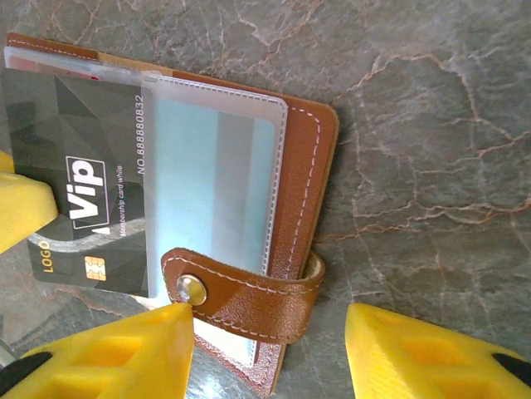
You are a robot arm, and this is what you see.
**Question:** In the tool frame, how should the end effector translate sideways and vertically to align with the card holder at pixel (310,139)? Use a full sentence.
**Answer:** Aligning the claw with the card holder at pixel (310,139) in the gripper frame takes 0.010 meters right and 0.050 meters up.

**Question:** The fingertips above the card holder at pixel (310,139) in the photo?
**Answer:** No.

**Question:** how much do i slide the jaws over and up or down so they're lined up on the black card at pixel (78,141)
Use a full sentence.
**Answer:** Depth aside, aligning with the black card needs a move of 0.068 meters left and 0.040 meters up.

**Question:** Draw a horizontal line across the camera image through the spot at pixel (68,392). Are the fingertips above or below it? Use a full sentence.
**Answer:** In the camera image, the fingertips are above the spot at pixel (68,392).

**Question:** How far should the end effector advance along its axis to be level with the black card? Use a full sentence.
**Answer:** The gripper's remaining advance to be level with the black card is 0.043 meters.

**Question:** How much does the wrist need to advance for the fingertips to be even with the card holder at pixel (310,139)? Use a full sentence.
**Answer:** Projected onto the approach axis, the distance from the fingertips to the card holder at pixel (310,139) comes to 0.012 meters.

